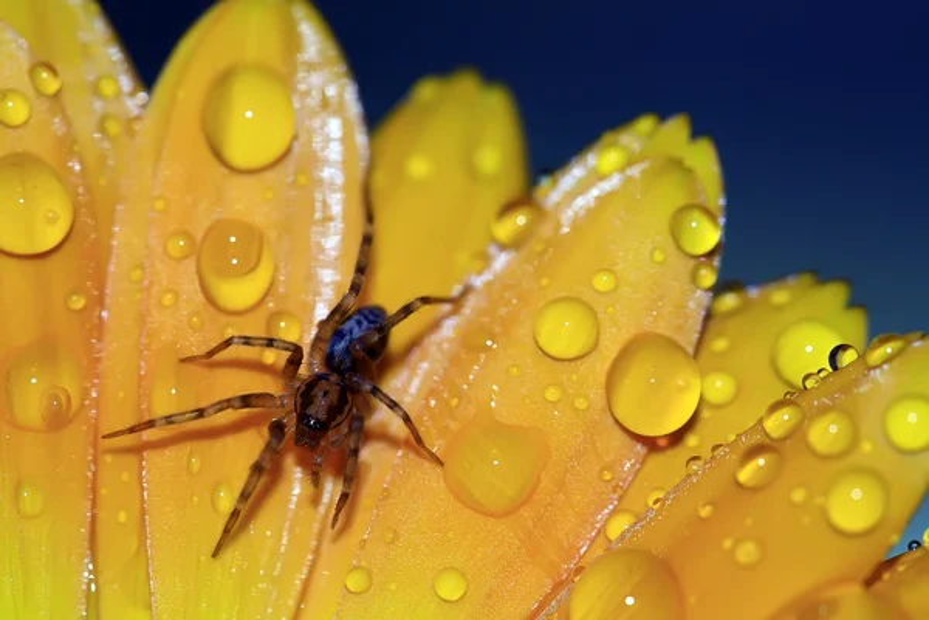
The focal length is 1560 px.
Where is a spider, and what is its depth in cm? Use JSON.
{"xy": [319, 388], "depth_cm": 5.5}
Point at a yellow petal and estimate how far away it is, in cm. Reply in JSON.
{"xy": [527, 405], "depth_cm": 4.7}
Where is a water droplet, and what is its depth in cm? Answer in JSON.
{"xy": [250, 118], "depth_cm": 4.8}
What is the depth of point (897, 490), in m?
0.041
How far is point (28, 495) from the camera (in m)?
0.046
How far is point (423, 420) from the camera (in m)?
0.048
